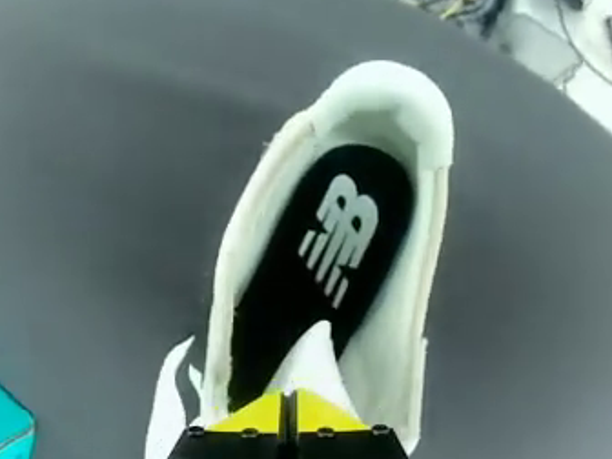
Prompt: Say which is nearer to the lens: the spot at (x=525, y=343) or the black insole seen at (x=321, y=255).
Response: the black insole seen at (x=321, y=255)

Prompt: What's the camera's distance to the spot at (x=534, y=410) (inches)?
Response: approximately 8.7 inches

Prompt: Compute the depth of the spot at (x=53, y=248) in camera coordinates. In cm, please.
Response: approximately 22.4 centimeters

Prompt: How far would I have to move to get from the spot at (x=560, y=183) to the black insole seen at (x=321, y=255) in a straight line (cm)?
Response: approximately 18.9 centimeters

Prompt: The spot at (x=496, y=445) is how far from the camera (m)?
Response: approximately 0.218 meters

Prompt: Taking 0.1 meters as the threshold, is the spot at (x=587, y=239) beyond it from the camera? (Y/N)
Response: Y

